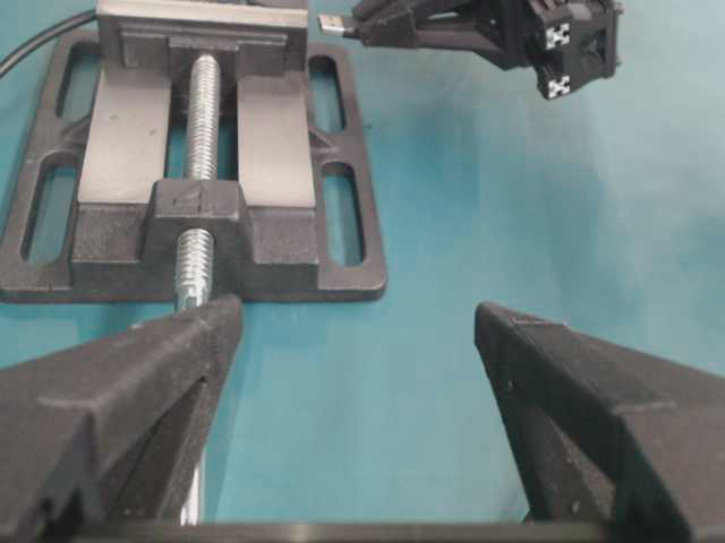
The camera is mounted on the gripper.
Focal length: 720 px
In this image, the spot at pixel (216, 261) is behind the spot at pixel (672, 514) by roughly twenty centimetres.
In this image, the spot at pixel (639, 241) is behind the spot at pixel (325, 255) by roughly five centimetres.
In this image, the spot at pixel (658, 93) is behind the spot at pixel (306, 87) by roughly nine centimetres.
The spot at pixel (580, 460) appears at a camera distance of thirteen centimetres.
